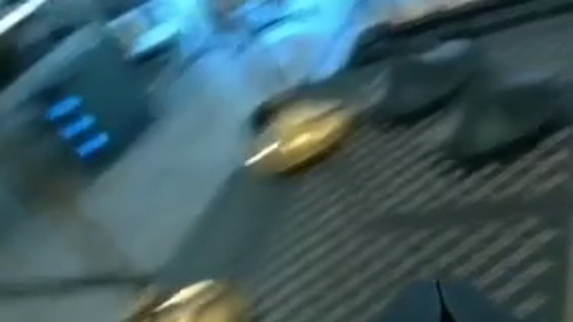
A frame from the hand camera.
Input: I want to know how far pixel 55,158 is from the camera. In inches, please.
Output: 165.6
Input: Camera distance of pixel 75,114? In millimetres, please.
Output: 3748
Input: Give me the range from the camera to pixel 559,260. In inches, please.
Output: 8.8
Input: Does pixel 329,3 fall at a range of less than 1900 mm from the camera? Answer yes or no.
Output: No
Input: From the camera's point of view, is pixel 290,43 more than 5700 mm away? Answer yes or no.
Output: No
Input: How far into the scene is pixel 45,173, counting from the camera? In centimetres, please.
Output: 417.0
